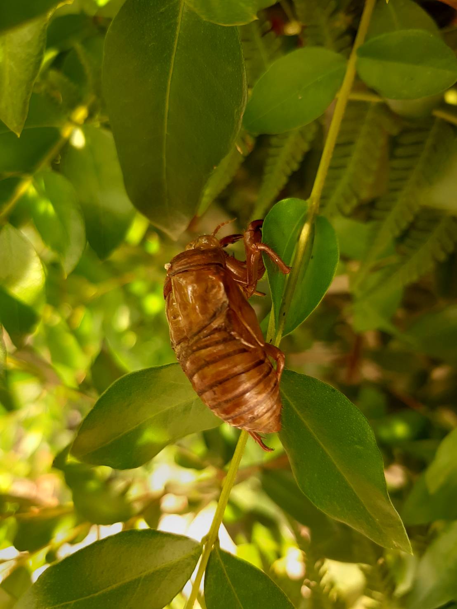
object length the brown insect shell (centimetres): 3.1
distance from camera to the green leaf seen at 338,459 (centimetres): 9.5
the brown insect shell span across (centimetres): 1.3
